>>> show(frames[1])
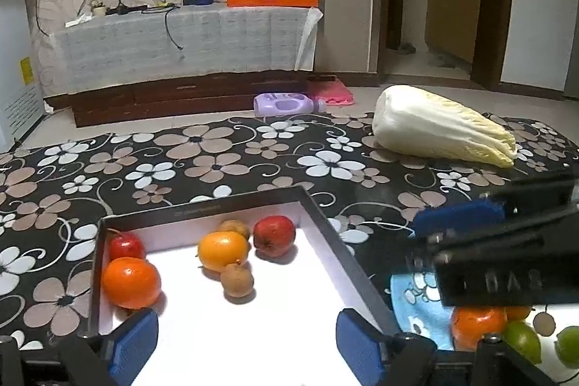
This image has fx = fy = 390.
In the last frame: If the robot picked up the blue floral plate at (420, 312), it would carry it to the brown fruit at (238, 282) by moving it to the left in the frame.
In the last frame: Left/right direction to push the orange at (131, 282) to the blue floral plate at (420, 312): right.
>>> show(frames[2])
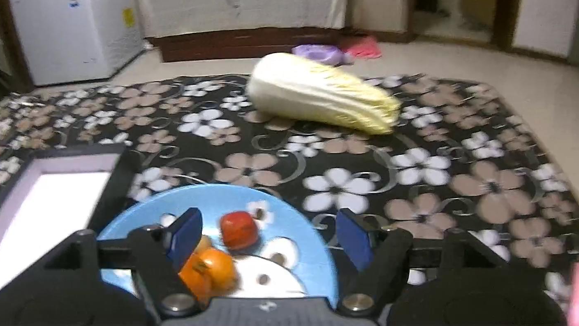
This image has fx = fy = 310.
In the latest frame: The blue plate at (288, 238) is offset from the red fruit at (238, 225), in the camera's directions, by 4.2 cm to the right, 1.3 cm down and 0.6 cm forward.
